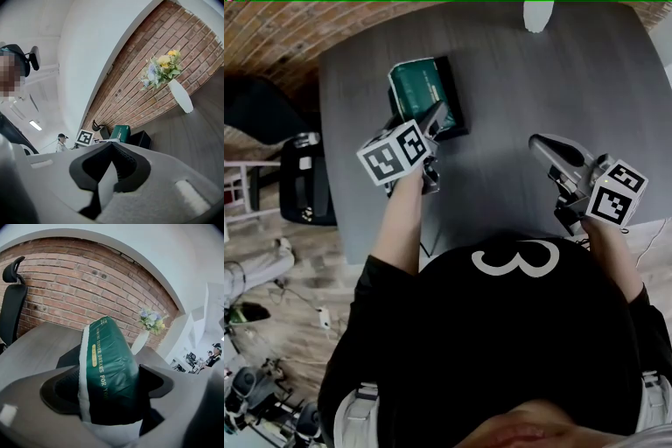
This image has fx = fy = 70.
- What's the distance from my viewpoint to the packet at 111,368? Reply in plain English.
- Somewhere near 8.1 cm.
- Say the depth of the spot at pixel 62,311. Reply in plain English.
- 38.7 cm from the camera.
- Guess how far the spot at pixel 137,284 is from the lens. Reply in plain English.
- I'd estimate 43.2 cm.
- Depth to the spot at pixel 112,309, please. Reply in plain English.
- That's 48.3 cm.
